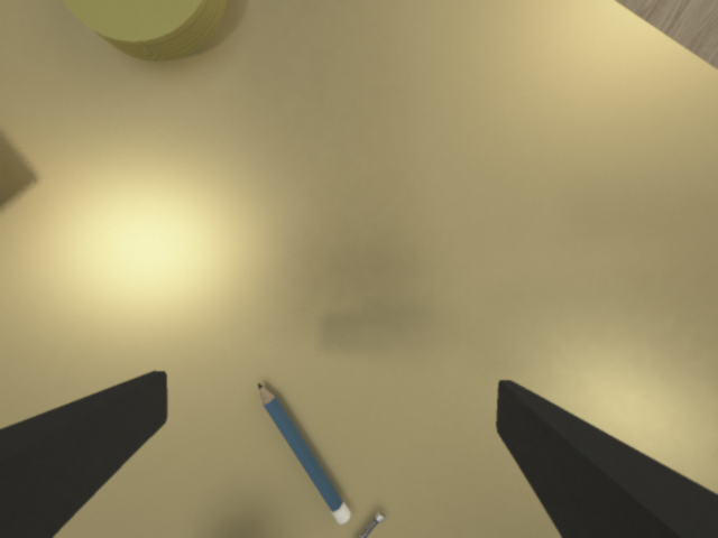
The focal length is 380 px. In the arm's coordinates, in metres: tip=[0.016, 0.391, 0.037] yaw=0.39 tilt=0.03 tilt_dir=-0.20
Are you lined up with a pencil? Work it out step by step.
Pencil: pixel (304, 456)
Where the gripper would land: (341, 336)
Gap right in the picture ≈ -0.017 m
Gap up in the picture ≈ -0.061 m
Picture right, in the arm's axes = (cos(yaw), sin(yaw)) = (cos(0.39), sin(0.39)) = (0.925, 0.380)
Picture up, in the arm's axes = (-sin(yaw), cos(yaw)) = (-0.380, 0.925)
Move = gap right × picture right + gap up × picture up = -0.017 × (0.925, 0.380) + (-0.061) × (-0.380, 0.925) = (0.007, -0.063) m
Target = tip + move = (0.016, 0.391) + (0.007, -0.063) = (0.023, 0.328) m
Distance to move = √(0.007² + (-0.063)²) = 0.063 m
Lined up (within 0.02 m)? 0.063 ≥ 0.02, so no
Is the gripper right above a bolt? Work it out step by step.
Bolt: pixel (378, 519)
Where the gripper would land: (341, 336)
Gap right in the picture ≈ 0.021 m
Gap up in the picture ≈ -0.095 m
Picture right, in the arm's axes = (cos(yaw), sin(yaw)) = (cos(0.39), sin(0.39)) = (0.925, 0.380)
Picture up, in the arm's axes = (-sin(yaw), cos(yaw)) = (-0.380, 0.925)
Move = gap right × picture right + gap up × picture up = 0.021 × (0.925, 0.380) + (-0.095) × (-0.380, 0.925) = (0.056, -0.080) m
Target = tip + move = (0.016, 0.391) + (0.056, -0.080) = (0.072, 0.311) m
Distance to move = √(0.056² + (-0.080)²) = 0.098 m
Lined up (within 0.02 m)? 0.098 ≥ 0.02, so no
